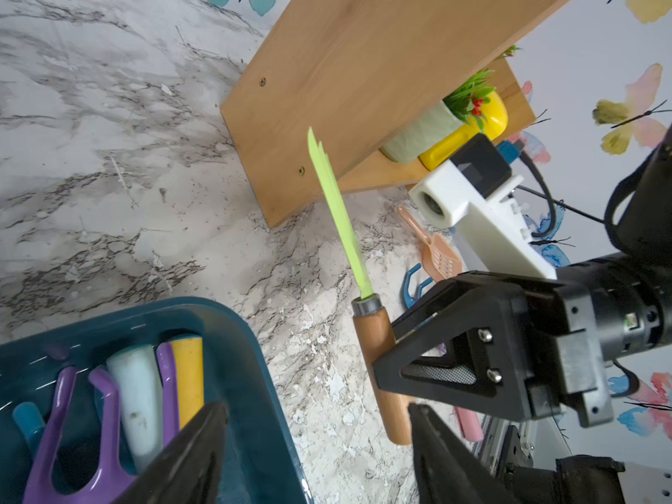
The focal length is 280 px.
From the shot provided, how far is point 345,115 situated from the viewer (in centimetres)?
24.2

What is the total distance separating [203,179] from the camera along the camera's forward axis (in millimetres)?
283

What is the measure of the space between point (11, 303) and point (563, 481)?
0.602 m

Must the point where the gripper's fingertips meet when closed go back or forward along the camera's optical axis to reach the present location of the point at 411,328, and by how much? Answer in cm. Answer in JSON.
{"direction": "forward", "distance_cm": 9.2}

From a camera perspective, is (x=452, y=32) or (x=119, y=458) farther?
(x=452, y=32)

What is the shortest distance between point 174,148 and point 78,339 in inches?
7.79

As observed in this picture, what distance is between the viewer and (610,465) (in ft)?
1.186

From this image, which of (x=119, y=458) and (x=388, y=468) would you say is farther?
(x=388, y=468)

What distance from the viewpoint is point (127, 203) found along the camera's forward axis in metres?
0.226

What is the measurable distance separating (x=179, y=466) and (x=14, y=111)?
0.281 m

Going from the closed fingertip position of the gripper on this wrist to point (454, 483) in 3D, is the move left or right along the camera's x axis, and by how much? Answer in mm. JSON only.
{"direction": "right", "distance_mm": 33}

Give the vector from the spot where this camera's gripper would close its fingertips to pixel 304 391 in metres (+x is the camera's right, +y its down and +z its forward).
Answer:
(-0.025, 0.079, 0.186)

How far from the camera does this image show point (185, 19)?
34.2cm

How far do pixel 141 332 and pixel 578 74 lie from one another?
71.4 cm

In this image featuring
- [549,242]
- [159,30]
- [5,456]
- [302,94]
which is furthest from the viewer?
[549,242]

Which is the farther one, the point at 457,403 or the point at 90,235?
the point at 90,235

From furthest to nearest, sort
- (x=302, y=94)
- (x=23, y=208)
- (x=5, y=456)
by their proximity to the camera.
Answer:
(x=302, y=94), (x=23, y=208), (x=5, y=456)

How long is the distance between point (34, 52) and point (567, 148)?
0.742m

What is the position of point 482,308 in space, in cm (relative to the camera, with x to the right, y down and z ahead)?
(6.8, 2.5, 13.9)

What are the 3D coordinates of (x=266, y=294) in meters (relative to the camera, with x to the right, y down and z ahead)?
(-0.073, 0.041, 0.287)

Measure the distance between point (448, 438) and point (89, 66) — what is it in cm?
36.5

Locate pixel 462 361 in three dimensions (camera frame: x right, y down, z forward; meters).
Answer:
(0.065, 0.053, 0.152)

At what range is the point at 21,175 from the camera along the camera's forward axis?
0.184 meters

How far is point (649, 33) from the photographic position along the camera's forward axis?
0.463 meters

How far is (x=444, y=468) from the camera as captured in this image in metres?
0.068

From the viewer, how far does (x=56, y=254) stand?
0.601 ft

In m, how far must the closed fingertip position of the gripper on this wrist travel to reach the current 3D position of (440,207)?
0.108
